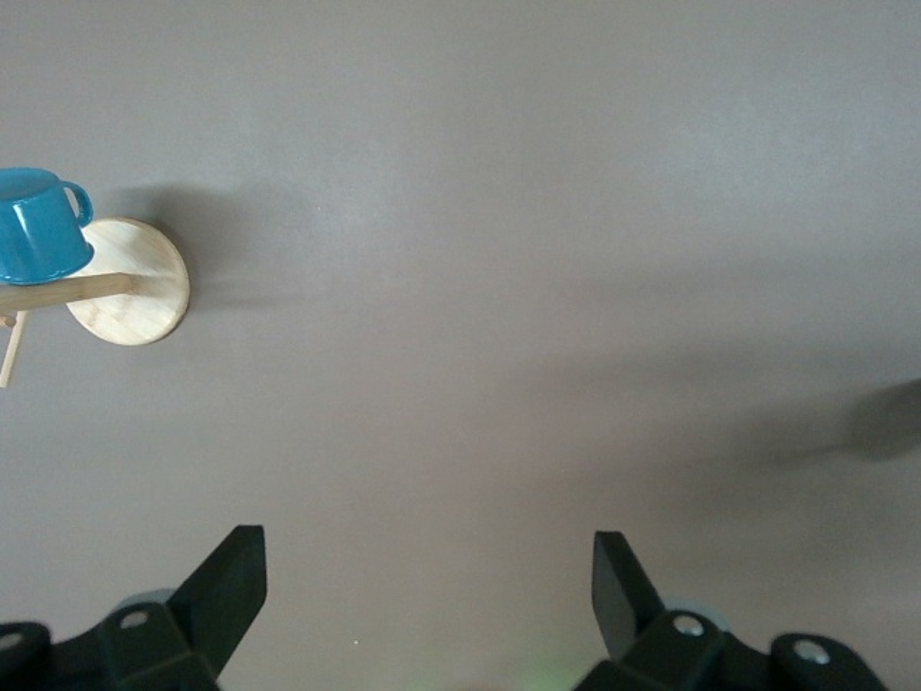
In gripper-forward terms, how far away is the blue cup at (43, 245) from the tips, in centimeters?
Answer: Roughly 28.1cm
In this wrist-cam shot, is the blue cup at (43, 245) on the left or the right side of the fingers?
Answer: Left
